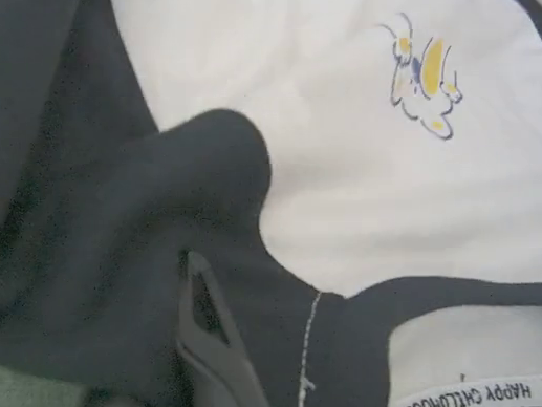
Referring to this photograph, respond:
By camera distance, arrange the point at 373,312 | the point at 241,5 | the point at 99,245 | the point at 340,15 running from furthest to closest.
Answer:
the point at 340,15 > the point at 241,5 > the point at 373,312 > the point at 99,245

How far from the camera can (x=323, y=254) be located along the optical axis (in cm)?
16.1

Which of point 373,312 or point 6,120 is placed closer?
point 6,120

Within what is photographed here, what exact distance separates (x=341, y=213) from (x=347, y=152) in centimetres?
2.6

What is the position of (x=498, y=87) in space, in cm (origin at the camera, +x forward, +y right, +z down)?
(29.5, 11.9, -6.1)

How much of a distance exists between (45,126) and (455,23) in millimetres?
244

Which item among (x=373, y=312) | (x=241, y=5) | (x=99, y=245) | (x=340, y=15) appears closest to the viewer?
(x=99, y=245)

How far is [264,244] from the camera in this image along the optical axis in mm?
148

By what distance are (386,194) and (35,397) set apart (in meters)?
0.135

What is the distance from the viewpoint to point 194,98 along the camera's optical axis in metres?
0.159

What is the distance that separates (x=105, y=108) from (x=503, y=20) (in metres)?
0.287

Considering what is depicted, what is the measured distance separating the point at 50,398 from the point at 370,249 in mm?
109

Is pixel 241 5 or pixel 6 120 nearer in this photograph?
pixel 6 120

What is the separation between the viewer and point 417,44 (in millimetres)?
257

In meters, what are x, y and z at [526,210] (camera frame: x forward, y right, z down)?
(0.238, 0.109, 0.003)

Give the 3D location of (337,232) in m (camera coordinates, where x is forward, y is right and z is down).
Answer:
(0.169, 0.021, 0.009)

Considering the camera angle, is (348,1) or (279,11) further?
(348,1)

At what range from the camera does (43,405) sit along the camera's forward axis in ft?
0.341

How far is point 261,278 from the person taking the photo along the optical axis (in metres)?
0.135

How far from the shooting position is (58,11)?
0.132m

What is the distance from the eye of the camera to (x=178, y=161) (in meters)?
0.124

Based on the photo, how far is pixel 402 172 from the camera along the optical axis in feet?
0.670

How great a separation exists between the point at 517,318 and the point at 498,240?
3.7cm
